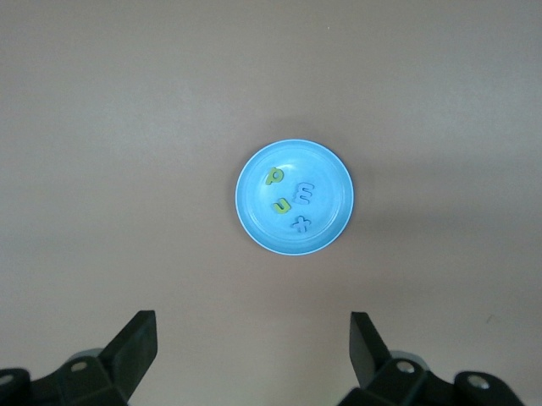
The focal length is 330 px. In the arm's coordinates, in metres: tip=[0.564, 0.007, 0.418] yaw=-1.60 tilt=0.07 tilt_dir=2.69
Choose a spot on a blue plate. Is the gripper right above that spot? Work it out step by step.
Blue plate: pixel (326, 174)
Spot straight below the gripper: (274, 206)
Gap right in the image ≈ 0.090 m
Gap up in the image ≈ 0.055 m
Image right, in the arm's axes = (cos(yaw), sin(yaw)) = (cos(-1.60), sin(-1.60)) = (-0.029, -1.000)
Image up, in the arm's axes = (-sin(yaw), cos(yaw)) = (1.000, -0.029)
Move = gap right × image right + gap up × image up = 0.090 × (-0.029, -1.000) + 0.055 × (1.000, -0.029) = (0.052, -0.092) m
New position = tip + move = (0.564, 0.007) + (0.052, -0.092) = (0.616, -0.085) m
Distance to move = √(0.052² + (-0.092)²) = 0.106 m
Lined up (within 0.02 m)? 0.106 ≥ 0.02, so no
